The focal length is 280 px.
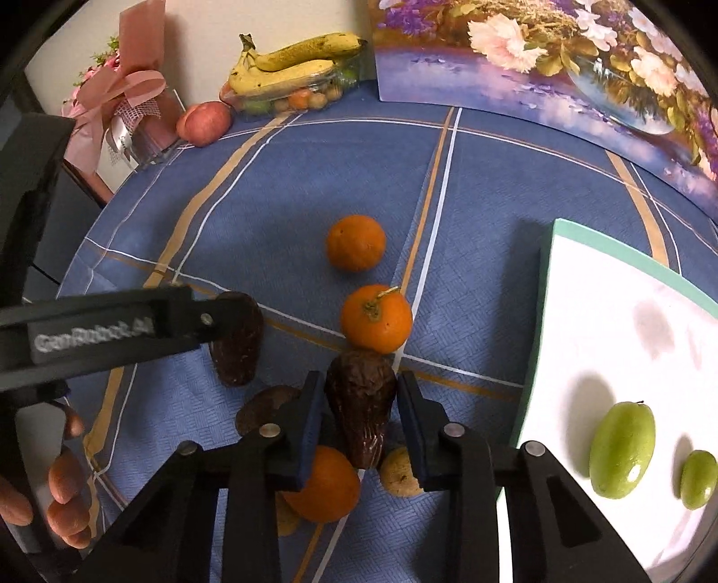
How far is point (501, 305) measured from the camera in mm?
138

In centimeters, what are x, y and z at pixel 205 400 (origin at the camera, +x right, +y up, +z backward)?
(-9.5, -5.8, -14.7)

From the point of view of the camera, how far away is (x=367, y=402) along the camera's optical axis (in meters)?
0.103

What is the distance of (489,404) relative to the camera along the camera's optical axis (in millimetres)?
119

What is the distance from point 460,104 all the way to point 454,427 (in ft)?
1.060

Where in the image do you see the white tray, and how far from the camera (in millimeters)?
(584,287), 128 millimeters

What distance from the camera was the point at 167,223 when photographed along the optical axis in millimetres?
237

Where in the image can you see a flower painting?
[561, 67]

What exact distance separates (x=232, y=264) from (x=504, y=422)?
202 mm

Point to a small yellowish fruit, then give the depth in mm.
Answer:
(400,473), 99 mm

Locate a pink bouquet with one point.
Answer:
[121, 103]

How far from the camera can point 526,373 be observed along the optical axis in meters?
0.120

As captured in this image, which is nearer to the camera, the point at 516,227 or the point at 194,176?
the point at 516,227

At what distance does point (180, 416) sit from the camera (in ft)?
0.476

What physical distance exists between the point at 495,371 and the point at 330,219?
0.143m

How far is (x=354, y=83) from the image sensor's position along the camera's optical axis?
283 millimetres

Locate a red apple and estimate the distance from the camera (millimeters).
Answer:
(204, 123), 280 millimeters

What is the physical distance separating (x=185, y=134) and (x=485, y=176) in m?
0.431

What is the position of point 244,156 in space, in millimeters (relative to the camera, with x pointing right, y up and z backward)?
(-126, 169, -256)

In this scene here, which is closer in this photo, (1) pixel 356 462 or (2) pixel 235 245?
(1) pixel 356 462

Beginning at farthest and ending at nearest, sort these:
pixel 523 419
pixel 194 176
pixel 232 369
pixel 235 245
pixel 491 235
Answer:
pixel 194 176 → pixel 235 245 → pixel 491 235 → pixel 232 369 → pixel 523 419

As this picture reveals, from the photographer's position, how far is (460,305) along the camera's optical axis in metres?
0.143
